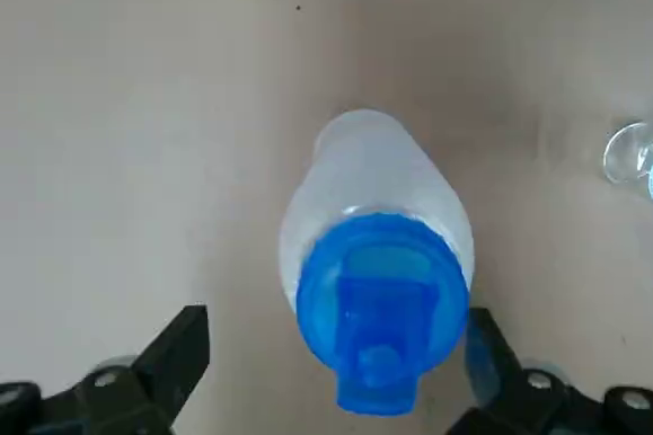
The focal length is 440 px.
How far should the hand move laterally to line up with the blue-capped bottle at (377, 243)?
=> My estimate is 0.013 m right.
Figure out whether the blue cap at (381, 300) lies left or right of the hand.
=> Right!
